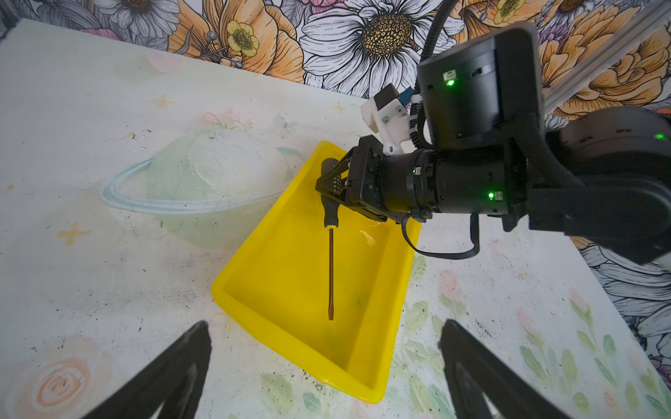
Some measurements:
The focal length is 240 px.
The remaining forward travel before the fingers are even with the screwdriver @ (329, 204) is 16.9 centimeters.
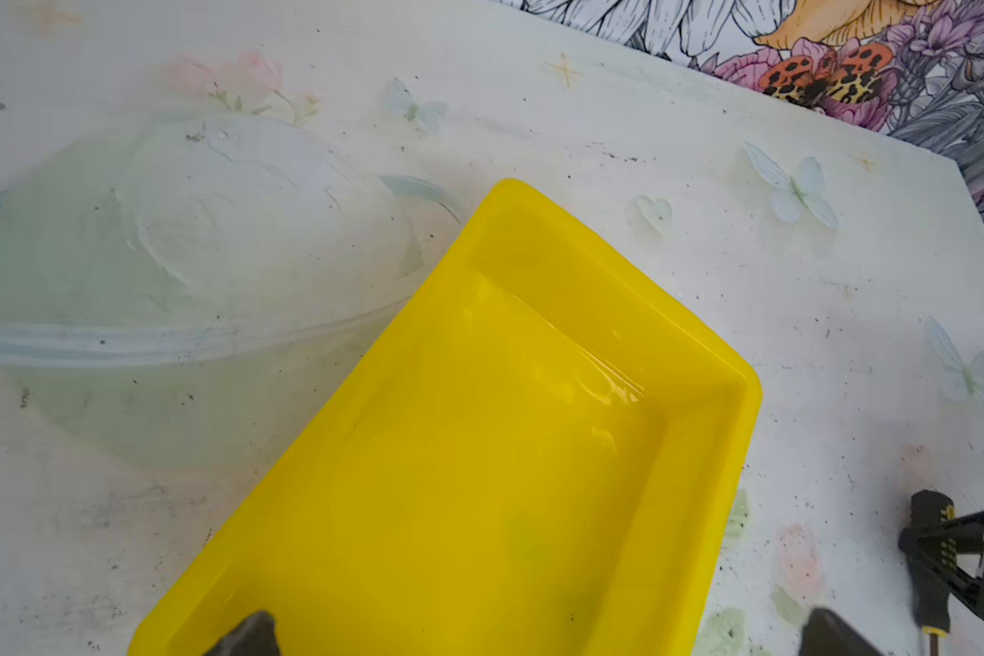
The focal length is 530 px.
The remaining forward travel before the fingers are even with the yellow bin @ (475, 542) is 13.3 centimeters.
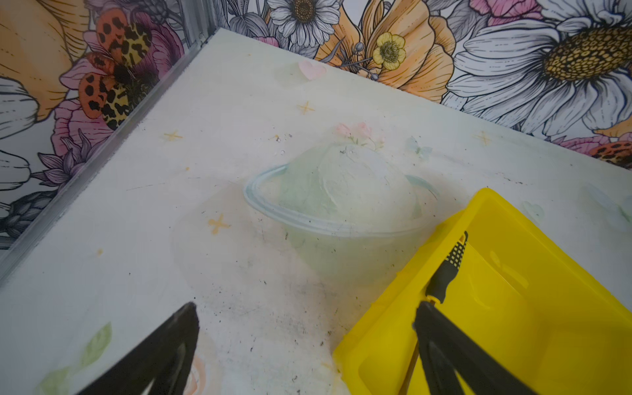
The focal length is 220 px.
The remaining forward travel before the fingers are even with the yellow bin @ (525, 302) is 11.2 centimeters.
